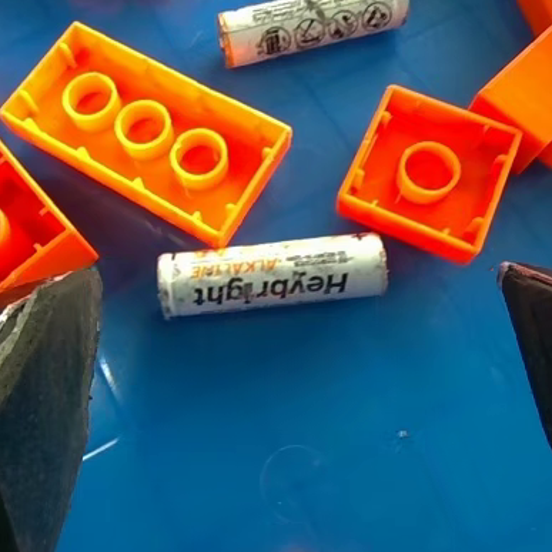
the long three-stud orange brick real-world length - 0.06 m
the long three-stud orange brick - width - 0.03 m
